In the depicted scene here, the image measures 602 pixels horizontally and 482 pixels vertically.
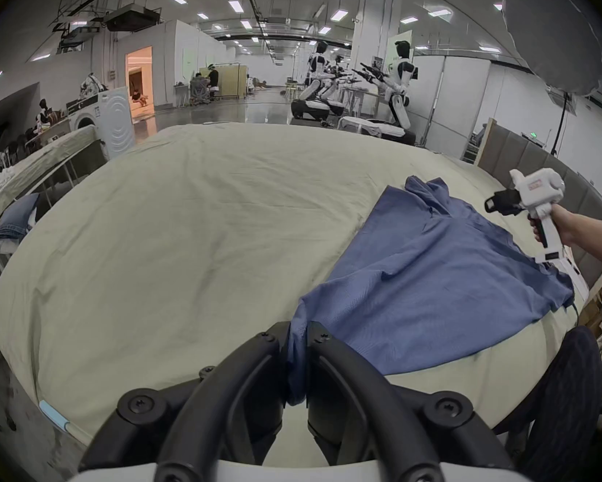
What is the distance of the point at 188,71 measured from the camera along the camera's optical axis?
15.246 ft

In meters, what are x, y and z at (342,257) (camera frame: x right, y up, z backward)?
(0.054, -0.021, -0.265)

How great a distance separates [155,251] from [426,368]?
0.35 meters

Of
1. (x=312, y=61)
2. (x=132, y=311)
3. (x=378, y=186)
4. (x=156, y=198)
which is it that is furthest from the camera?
(x=312, y=61)

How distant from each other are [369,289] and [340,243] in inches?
4.51

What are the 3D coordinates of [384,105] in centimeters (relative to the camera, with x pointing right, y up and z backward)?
(191.6, 309.1, -381.4)

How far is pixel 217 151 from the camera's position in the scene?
21.14 inches

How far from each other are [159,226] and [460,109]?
3577 mm

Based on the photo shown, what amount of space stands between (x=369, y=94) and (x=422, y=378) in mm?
4094

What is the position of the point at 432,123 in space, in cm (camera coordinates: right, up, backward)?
(224.5, 197.6, -268.2)

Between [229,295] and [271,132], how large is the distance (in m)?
0.73

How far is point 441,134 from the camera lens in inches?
99.16

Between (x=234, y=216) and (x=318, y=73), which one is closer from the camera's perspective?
(x=234, y=216)

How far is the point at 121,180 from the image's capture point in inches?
15.46

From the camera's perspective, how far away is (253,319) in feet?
0.65

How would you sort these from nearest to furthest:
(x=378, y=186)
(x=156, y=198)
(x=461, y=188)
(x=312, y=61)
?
(x=156, y=198) < (x=378, y=186) < (x=461, y=188) < (x=312, y=61)

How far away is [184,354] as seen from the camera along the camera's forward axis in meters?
0.16

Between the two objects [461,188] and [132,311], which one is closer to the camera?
[132,311]

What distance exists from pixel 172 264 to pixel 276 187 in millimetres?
243

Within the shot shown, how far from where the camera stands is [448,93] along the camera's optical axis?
2110 millimetres

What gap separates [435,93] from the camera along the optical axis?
237.8 centimetres

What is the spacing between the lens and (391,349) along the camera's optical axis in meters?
0.16

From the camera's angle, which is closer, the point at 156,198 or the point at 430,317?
the point at 430,317
